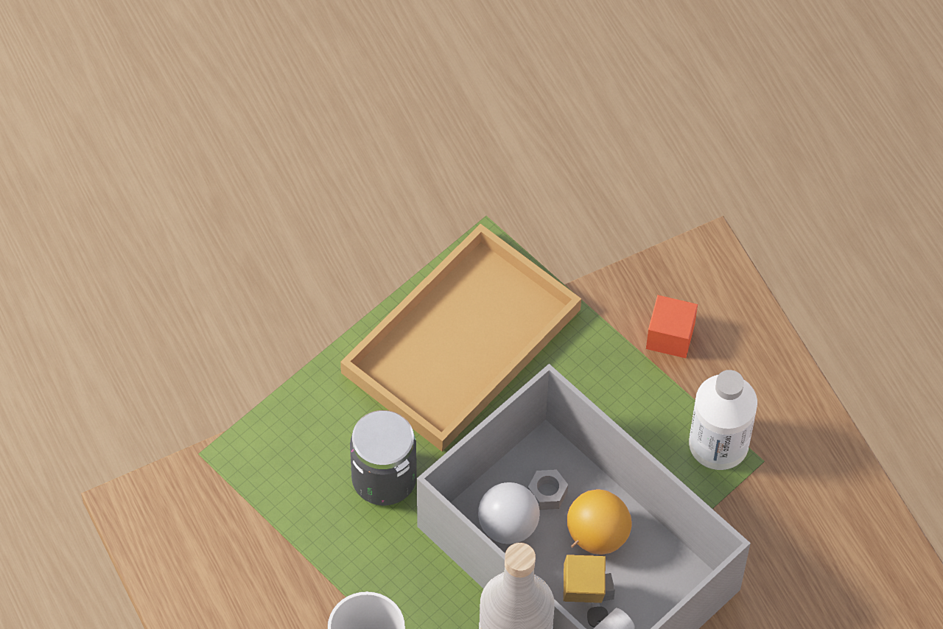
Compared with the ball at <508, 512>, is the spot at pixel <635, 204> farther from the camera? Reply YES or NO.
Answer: YES
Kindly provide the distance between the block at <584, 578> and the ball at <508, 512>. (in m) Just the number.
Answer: 0.11
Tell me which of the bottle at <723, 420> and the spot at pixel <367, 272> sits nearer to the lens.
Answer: bottle at <723, 420>
